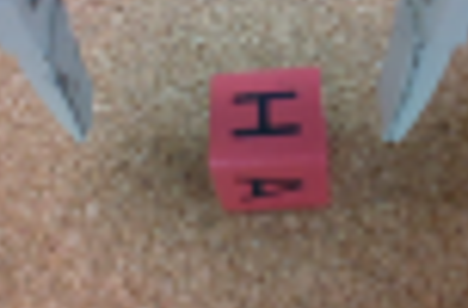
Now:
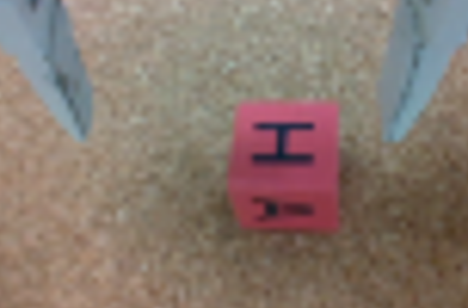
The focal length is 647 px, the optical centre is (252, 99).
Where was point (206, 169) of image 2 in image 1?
[181, 152]
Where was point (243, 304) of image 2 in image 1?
[234, 294]
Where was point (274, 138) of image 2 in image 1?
[255, 110]
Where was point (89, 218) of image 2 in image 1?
[56, 216]
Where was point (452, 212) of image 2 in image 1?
[448, 174]
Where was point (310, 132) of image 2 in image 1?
[293, 101]
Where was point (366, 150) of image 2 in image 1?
[350, 116]
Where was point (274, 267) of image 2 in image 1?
[264, 251]
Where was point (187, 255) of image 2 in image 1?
[168, 247]
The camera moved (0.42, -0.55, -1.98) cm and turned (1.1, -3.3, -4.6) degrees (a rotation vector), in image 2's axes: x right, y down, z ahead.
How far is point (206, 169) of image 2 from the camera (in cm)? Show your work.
In image 1: (181, 152)
Lens distortion: small
With the camera's turn undone = (181, 152) rotated by (-1.1, 3.3, 4.6) degrees = (214, 160)
Parallax in y = 160 − 169 = -9 px, too small to triangulate
Estimated depth ≈ 25.5 cm
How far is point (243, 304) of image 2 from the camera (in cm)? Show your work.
In image 1: (234, 294)
Lens distortion: small
With the camera's turn undone = (234, 294) rotated by (-1.1, 3.3, 4.6) degrees = (255, 307)
Parallax in x = 255 − 243 = 12 px
Pixels from centre = 255 − 252 = 3 px
Depth = (focal length × move right − pixels from centre × move ahead) ÷ parallax = (647 × 0.42 − 3 × (-1.98)) ÷ 12 = (271.74 − (-5.94)) ÷ 12 = 277.68 ÷ 12 = 23.1 cm
